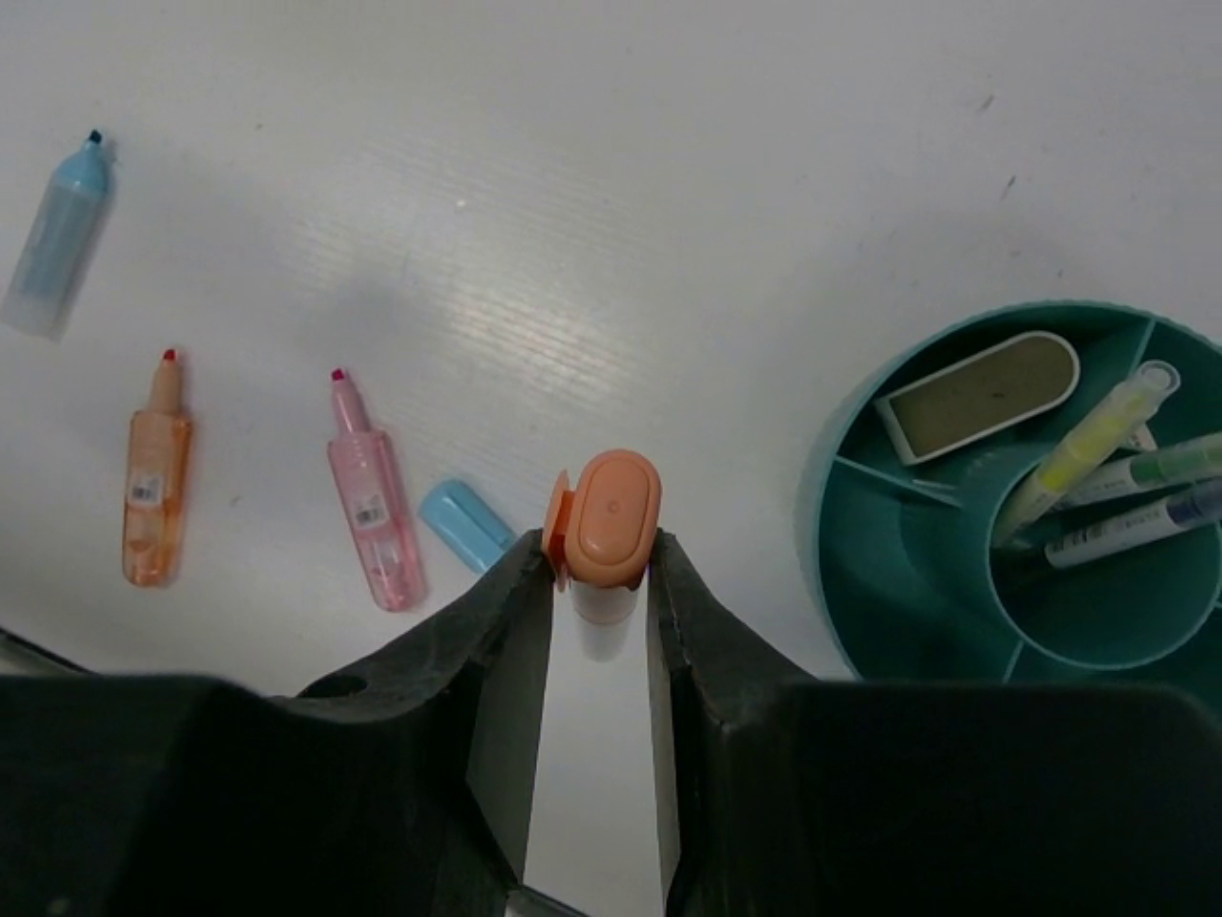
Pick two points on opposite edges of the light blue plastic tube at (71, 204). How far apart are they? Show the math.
Real span ≈ 10.5 cm
Endpoints: (24, 331), (99, 133)
Span in pixels = √((99 − 24)² + (331 − 133)²) = 212 px
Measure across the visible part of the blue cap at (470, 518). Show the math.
Real span ≈ 2.4 cm
Endpoints: (446, 543), (485, 504)
Span in pixels = √((485 − 446)² + (543 − 504)²) = 55 px
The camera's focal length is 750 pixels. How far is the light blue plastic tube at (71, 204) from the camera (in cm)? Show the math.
Distance = focal length × real span / span in pixels = 750 × 10.5 / 212 = 37.1 cm
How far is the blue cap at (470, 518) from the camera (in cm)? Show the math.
Distance = focal length × real span / span in pixels = 750 × 2.4 / 55 = 32.7 cm
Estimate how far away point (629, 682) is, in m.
0.34
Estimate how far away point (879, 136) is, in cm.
32.2
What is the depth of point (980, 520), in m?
0.21
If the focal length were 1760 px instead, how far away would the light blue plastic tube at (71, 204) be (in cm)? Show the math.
Distance = focal length × real span / span in pixels = 1760 × 10.5 / 212 = 87.2 cm
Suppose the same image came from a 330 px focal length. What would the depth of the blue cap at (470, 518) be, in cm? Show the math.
Distance = focal length × real span / span in pixels = 330 × 2.4 / 55 = 14.4 cm
